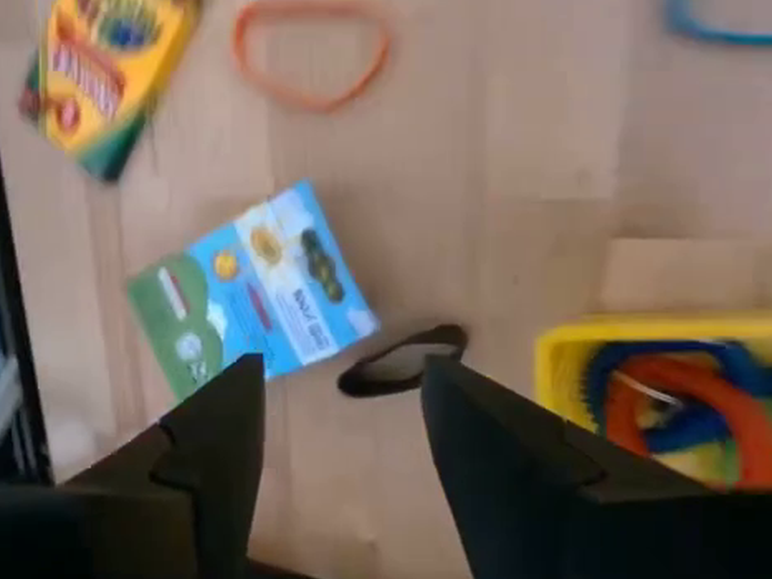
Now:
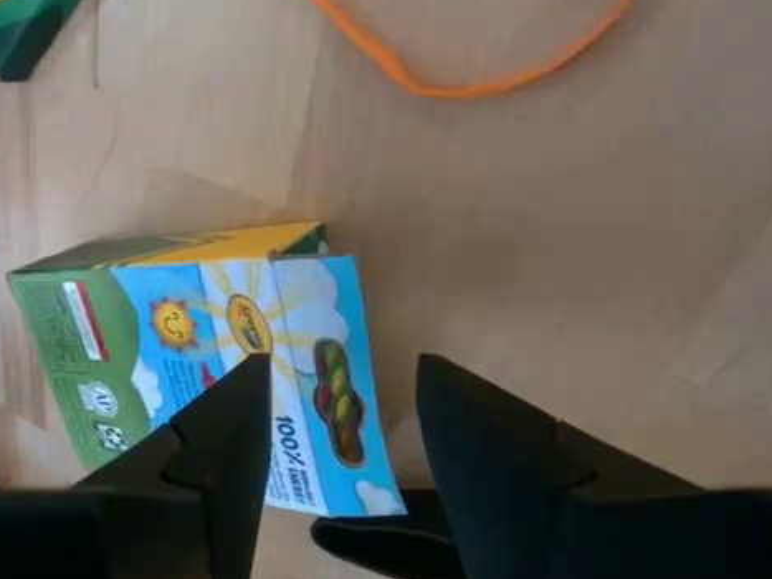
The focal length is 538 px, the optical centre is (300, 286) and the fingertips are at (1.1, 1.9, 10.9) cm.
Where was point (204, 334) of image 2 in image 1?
[243, 262]
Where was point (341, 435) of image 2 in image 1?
[329, 288]
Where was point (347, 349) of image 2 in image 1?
[317, 228]
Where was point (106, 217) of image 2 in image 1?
[173, 245]
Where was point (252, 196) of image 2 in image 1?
[253, 192]
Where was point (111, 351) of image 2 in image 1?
[192, 304]
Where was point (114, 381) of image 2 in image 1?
[196, 325]
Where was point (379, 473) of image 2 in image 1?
[356, 300]
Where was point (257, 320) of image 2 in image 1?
[268, 238]
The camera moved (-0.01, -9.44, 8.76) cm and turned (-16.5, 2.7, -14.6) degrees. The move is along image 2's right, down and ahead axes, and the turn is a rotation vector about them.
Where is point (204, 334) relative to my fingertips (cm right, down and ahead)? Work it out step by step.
In image 1: (243, 262)
Lens distortion: small
Corrected for the turn = (243, 262) rotated by (16.5, -2.7, 14.6) degrees = (242, 83)
Shift in y = 83 − 334 = -251 px
Pixels from centre = 83 − 286 = -203 px
Depth = (focal length × move down − pixels from centre × move ahead) / shift = (538 × (-9.44) − (-203) × 8.76) / (-251) = (-5078.72 − (-1778.28)) / (-251) = -3300.44 / (-251) = 13.1 cm
Right of the camera = (x − centre x) × depth / focal length = (204 − 300) × 13.1 / 538 = -2.3 cm
Down from the camera = (y − centre y) × depth / focal length = (334 − 286) × 13.1 / 538 = 1.2 cm
From the fingertips = (right, down, depth) − fingertips = (-2.3, 1.2, 13.1) − (1.1, 1.9, 10.9) = (-3.4, -0.7, 2.2) cm
Between the fingers? no
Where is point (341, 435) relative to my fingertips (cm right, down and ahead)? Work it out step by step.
In image 1: (329, 288)
Lens distortion: small
Corrected for the turn = (329, 288) rotated by (16.5, -2.7, 14.6) degrees = (323, 135)
Shift in y = 135 − 435 = -300 px
Pixels from centre = 135 − 286 = -151 px
Depth = (focal length × move down − pixels from centre × move ahead) / shift = (538 × (-9.44) − (-151) × 8.76) / (-300) = (-5078.72 − (-1322.76)) / (-300) = -3755.96 / (-300) = 12.5 cm
Right of the camera = (x − centre x) × depth / focal length = (341 − 300) × 12.5 / 538 = 1.0 cm
Down from the camera = (y − centre y) × depth / focal length = (435 − 286) × 12.5 / 538 = 3.5 cm
From the fingertips = (right, down, depth) − fingertips = (1.0, 3.5, 12.5) − (1.1, 1.9, 10.9) = (-0.1, 1.6, 1.6) cm
Between the fingers? no
